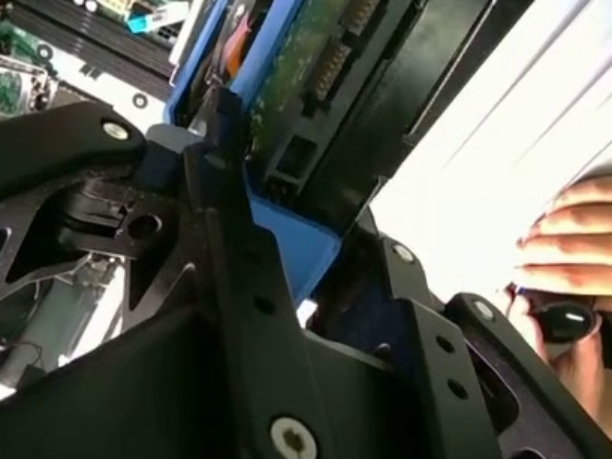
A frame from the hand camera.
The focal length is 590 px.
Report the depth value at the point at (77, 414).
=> About 6.2 cm.
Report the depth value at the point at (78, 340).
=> About 45.3 cm.
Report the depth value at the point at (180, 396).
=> About 7.0 cm.
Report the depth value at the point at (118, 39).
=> About 37.7 cm.
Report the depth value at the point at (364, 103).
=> About 11.9 cm.
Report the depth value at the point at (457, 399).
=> About 8.9 cm.
